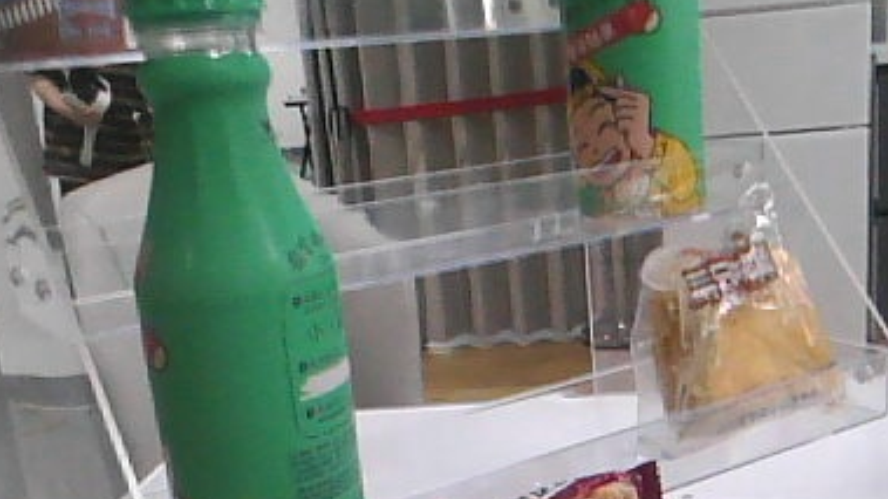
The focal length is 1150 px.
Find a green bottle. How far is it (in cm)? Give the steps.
Position in the image: (235, 282)
Edges: (137, 301), (333, 270)
Size in the image = sqrt((333 - 137)^2 + (301 - 270)^2) = 198 px
Real size: about 6.4 cm
Depth = focal length * real size / size in the image = 1150 * 6.4 / 198 = 37.2 cm
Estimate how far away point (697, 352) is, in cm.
49.4
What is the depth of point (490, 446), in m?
0.861
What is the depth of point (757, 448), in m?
0.505
